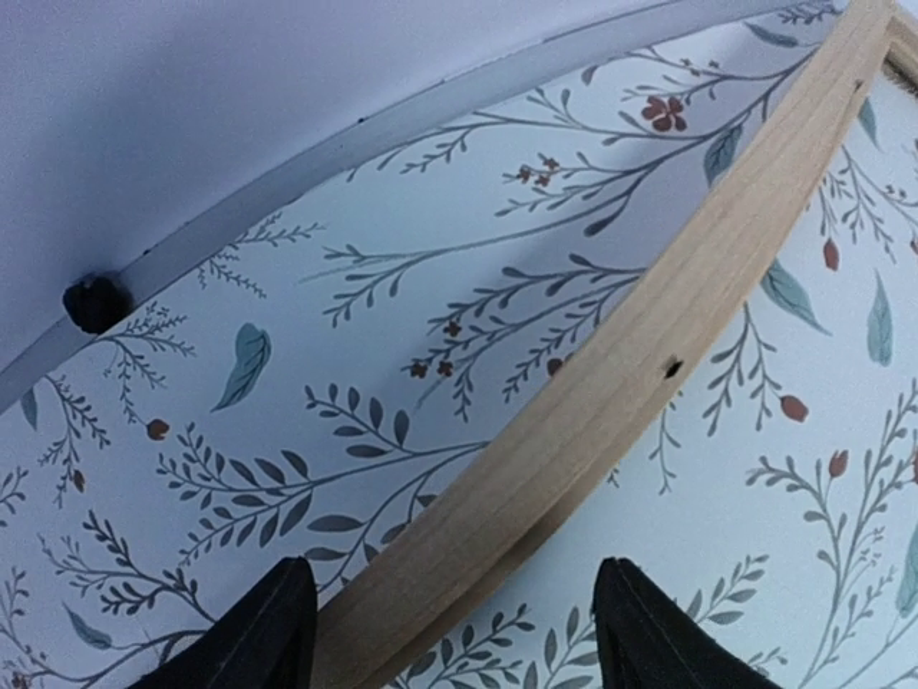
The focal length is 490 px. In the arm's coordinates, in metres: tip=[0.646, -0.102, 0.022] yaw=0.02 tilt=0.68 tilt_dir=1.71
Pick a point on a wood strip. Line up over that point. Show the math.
Wood strip: pixel (555, 451)
Going straight down, the gripper lands at: (456, 585)
Gap right in the picture ≈ 0.021 m
Gap up in the picture ≈ 0.029 m
Picture right, in the arm's axes = (cos(yaw), sin(yaw)) = (cos(0.02), sin(0.02)) = (1.000, 0.020)
Picture up, in the arm's axes = (-sin(yaw), cos(yaw)) = (-0.020, 1.000)
Move = gap right · picture right + gap up · picture up = 0.021 · (1.000, 0.020) + 0.029 · (-0.020, 1.000) = (0.020, 0.029) m
Goal = tip + move = (0.646, -0.102) + (0.020, 0.029) = (0.666, -0.073) m
Distance to move = √(0.020² + 0.029²) = 0.035 m
Lined up before the move (within 0.02 m)? 0.035 ≥ 0.02, so no
